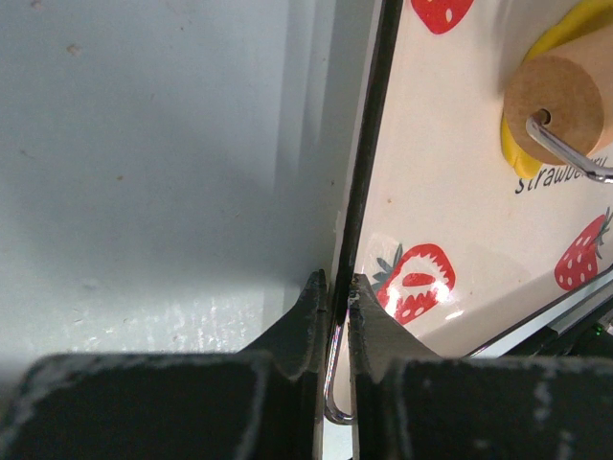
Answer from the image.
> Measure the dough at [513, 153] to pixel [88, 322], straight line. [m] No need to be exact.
approx. 0.17 meters
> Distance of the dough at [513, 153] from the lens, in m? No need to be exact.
approx. 0.17 meters
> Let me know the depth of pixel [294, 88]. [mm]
approx. 107 millimeters
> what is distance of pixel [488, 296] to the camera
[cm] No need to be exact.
approx. 24 centimeters
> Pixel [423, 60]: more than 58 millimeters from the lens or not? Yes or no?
yes
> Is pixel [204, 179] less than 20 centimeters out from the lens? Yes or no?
yes
